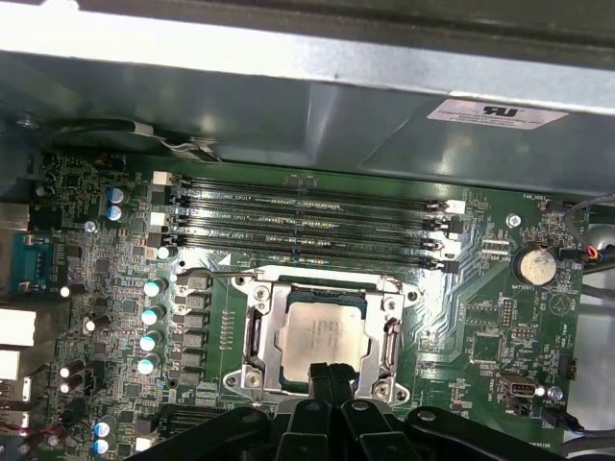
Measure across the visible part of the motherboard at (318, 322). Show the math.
Real span ~ 28.0 cm
Edges: (70, 306), (574, 339)
Span in pixels = sqrt((574 - 70)**2 + (339 - 306)**2) = 505 px
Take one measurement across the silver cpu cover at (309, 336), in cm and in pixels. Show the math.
Real span ~ 8.3 cm
Edges: (245, 331), (399, 345)
Span in pixels = sqrt((399 - 245)**2 + (345 - 331)**2) = 155 px
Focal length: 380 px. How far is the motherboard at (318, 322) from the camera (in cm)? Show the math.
Distance from the camera = focal length * real span / span in pixels = 380 * 28.0 / 505 = 21.1 cm
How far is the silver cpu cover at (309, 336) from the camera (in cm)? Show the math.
Distance from the camera = focal length * real span / span in pixels = 380 * 8.3 / 155 = 20.3 cm
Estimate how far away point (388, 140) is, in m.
0.13
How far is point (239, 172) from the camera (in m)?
0.20
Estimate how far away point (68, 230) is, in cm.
20.3
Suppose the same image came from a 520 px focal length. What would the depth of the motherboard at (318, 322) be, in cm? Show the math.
Distance from the camera = focal length * real span / span in pixels = 520 * 28.0 / 505 = 28.8 cm
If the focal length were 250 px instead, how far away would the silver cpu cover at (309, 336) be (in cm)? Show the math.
Distance from the camera = focal length * real span / span in pixels = 250 * 8.3 / 155 = 13.4 cm
